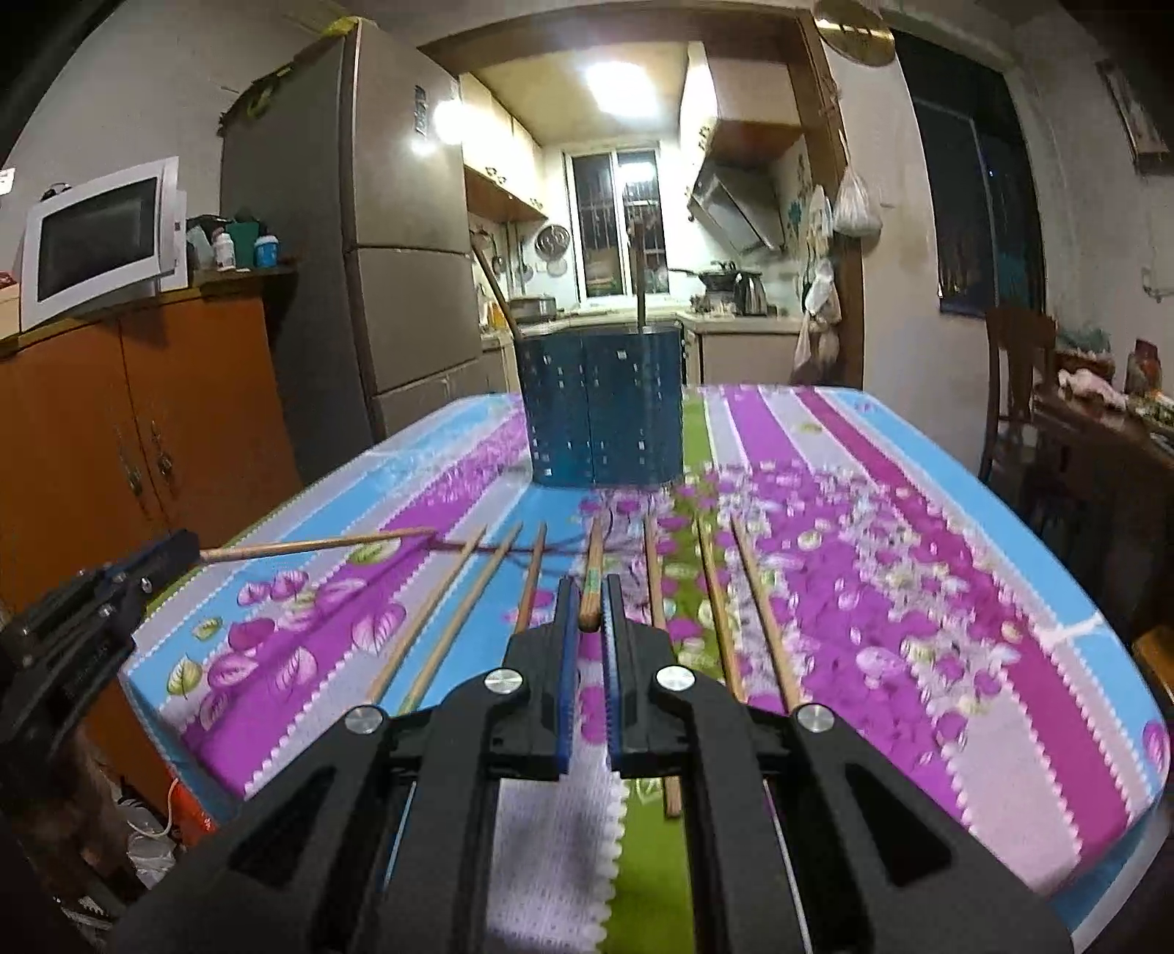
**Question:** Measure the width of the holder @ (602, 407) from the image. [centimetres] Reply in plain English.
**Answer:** Measured across, the holder @ (602, 407) comes to 14.2 centimetres.

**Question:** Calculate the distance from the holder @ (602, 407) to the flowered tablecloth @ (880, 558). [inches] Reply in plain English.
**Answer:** The estimated distance from the flowered tablecloth @ (880, 558) to the holder @ (602, 407) is 10.0 inches.

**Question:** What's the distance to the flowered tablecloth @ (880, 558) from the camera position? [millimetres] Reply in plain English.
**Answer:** Measured from the camera, the flowered tablecloth @ (880, 558) is 263 millimetres away.

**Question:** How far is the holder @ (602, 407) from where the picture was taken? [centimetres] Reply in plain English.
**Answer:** The holder @ (602, 407) sits 38.3 centimetres from the camera.

